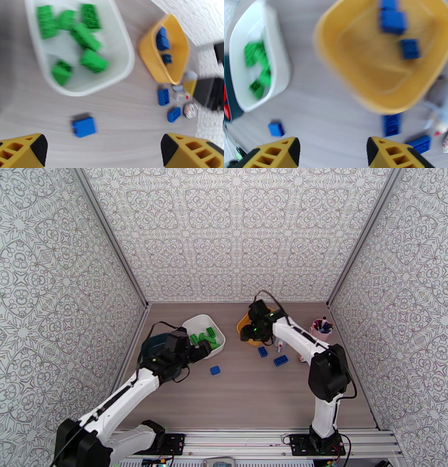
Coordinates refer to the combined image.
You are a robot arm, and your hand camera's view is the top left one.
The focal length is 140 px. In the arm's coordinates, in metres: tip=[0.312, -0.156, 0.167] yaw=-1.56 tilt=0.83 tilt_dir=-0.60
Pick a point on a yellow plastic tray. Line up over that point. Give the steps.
Yellow plastic tray: at (146, 54)
Where the gripper would land: (53, 120)
Error right in the image ≈ 0.207 m
Error up in the image ≈ 0.150 m
Image right, in the arm's axes = (cos(yaw), sin(yaw)) = (cos(-1.56), sin(-1.56)) = (0.011, -1.000)
Image up, in the arm's axes = (-sin(yaw), cos(yaw)) = (1.000, 0.011)
Move = error right · image right + error up · image up = 0.207 · (0.011, -1.000) + 0.150 · (1.000, 0.011) = (0.152, -0.205) m
Target = tip + move = (0.312, -0.156) + (0.152, -0.205) = (0.464, -0.361) m
Length of the move = √(0.152² + (-0.205)²) = 0.255 m
Lined up already (within 0.02 m)? 0.255 ≥ 0.02, so no
